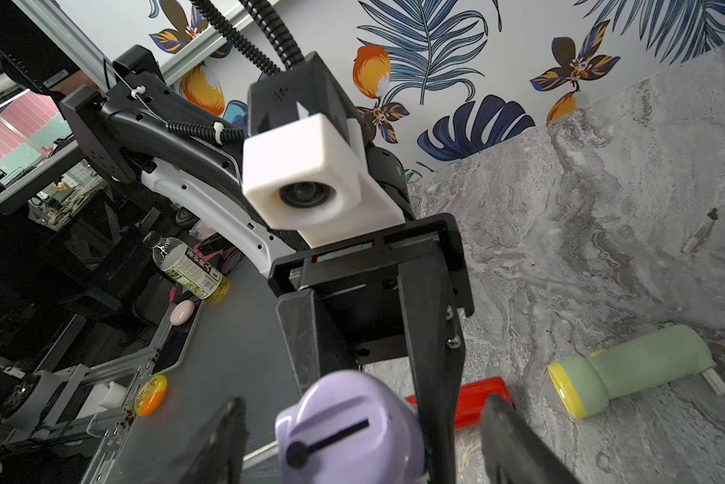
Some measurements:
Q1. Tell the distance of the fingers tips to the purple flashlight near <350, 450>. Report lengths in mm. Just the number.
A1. 10

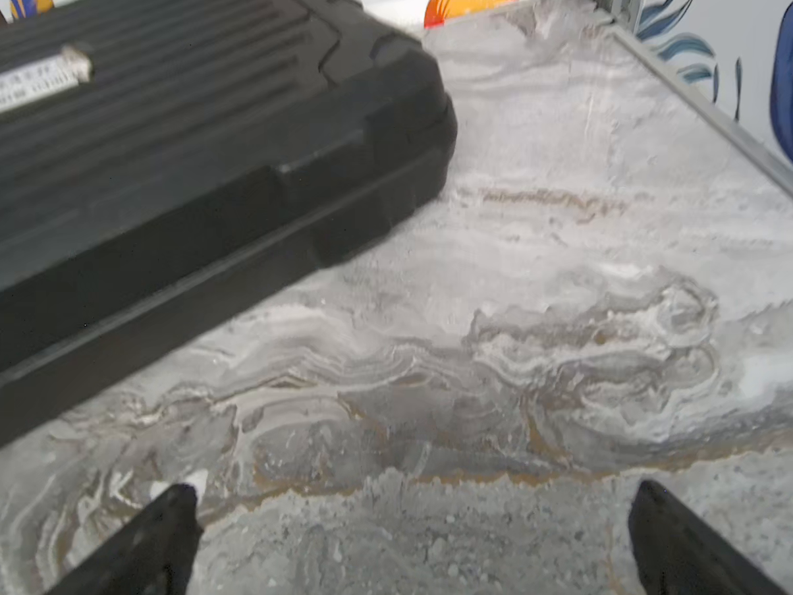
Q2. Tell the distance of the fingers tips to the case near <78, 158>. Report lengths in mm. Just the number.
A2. 169

